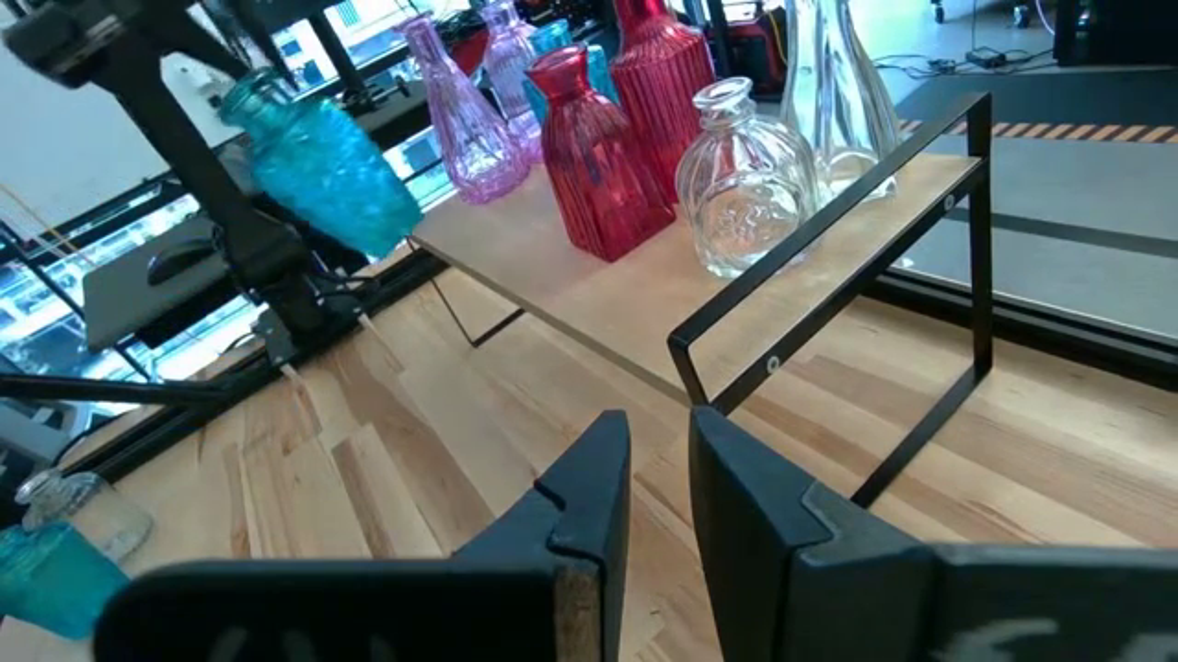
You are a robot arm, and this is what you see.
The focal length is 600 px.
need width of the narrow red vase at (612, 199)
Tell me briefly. My estimate is 5.3 centimetres.
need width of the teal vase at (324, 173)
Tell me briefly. My estimate is 6.8 centimetres.
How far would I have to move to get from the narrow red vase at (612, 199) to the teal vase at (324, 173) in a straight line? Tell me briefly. It comes to 17.9 centimetres.
